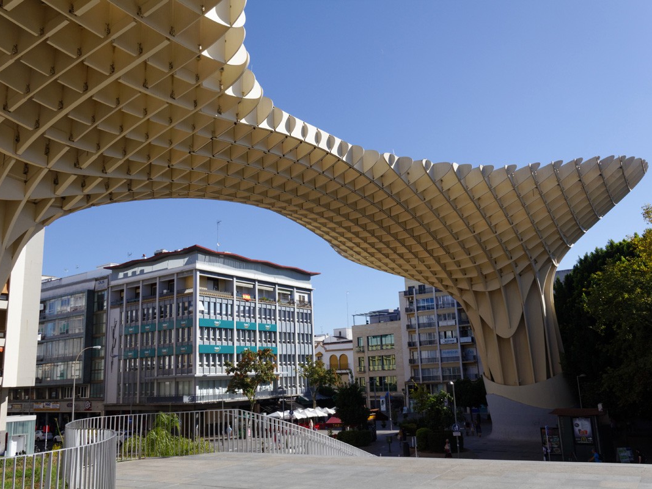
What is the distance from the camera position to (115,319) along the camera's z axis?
75.1 meters

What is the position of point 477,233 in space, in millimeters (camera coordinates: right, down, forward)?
(10629, -750, 38924)

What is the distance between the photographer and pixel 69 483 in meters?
9.52

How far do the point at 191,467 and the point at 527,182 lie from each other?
2734 cm

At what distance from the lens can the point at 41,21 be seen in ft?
46.2

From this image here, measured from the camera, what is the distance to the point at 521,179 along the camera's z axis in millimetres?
34975

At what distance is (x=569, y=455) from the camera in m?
29.1

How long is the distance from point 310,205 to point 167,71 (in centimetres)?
1850

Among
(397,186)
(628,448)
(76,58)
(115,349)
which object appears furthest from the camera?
(115,349)

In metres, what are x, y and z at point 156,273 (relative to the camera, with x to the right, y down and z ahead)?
(-21.81, 3.74, 71.85)

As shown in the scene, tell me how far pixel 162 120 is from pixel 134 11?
6.19 metres

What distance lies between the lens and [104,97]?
17551 mm

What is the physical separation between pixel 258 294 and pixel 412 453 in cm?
4221

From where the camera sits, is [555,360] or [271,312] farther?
[271,312]

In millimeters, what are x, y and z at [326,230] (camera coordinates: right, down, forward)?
(2, -1021, 41282)

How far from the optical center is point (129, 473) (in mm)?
15665

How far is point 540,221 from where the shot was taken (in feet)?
127

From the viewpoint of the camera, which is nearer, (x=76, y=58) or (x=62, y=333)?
(x=76, y=58)

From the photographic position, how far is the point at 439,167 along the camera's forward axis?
3311cm

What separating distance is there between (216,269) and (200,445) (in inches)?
2038

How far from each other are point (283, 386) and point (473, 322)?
123ft

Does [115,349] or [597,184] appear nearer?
[597,184]

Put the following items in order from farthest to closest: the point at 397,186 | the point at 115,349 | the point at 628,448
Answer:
the point at 115,349 > the point at 397,186 > the point at 628,448
